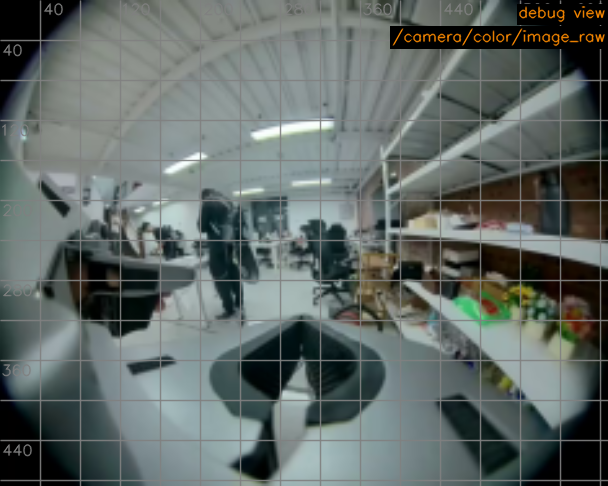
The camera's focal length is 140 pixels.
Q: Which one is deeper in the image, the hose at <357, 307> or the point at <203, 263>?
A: point at <203, 263>
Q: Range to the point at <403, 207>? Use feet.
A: 6.9
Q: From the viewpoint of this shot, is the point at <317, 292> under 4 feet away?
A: no
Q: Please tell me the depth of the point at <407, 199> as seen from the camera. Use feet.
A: 6.5
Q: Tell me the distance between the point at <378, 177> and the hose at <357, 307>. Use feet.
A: 11.4
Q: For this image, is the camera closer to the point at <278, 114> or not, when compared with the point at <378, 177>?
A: yes
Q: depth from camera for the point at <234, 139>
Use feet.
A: 7.3
